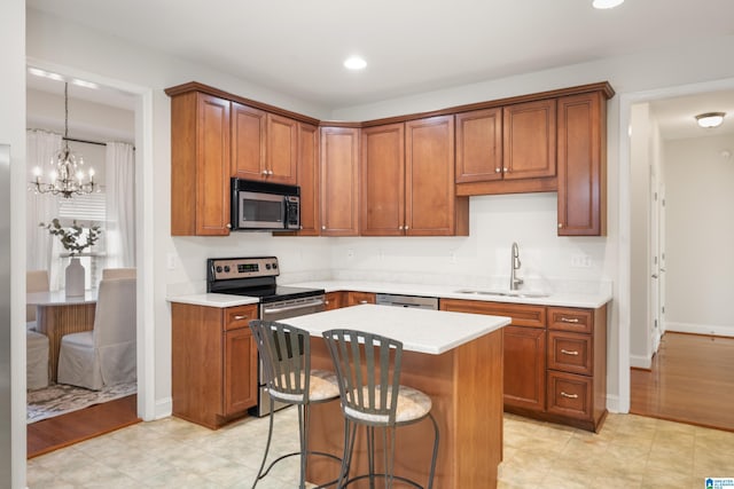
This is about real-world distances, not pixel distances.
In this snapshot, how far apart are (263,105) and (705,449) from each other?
396cm

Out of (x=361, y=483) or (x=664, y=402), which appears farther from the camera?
(x=664, y=402)

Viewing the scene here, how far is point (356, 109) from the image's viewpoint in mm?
5152

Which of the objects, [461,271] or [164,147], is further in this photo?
[461,271]

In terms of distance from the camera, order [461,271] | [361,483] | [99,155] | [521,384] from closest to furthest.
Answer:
[361,483]
[521,384]
[461,271]
[99,155]

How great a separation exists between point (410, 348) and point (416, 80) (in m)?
3.05

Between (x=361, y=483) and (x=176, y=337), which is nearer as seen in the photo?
(x=361, y=483)

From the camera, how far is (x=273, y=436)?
3.24 metres

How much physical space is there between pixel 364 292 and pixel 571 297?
169cm

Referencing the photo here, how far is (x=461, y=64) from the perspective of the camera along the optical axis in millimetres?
3891

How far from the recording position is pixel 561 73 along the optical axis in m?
3.93

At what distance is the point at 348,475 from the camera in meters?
2.30

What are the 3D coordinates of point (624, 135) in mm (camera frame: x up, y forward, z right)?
(831, 3684, 1964)

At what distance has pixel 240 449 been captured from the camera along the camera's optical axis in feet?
9.96

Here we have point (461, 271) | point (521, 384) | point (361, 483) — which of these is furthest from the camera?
point (461, 271)

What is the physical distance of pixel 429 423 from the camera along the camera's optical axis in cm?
217

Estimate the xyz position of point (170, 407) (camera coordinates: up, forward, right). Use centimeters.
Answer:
(-122, 362, -147)

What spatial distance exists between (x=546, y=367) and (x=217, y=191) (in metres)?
2.71

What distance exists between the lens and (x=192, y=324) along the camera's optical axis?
348 centimetres

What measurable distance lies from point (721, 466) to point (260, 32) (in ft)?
12.9

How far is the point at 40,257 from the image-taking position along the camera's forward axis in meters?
5.42

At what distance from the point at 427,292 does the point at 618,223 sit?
155cm

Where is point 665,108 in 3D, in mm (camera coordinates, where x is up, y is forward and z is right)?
(1419, 5020, 3106)
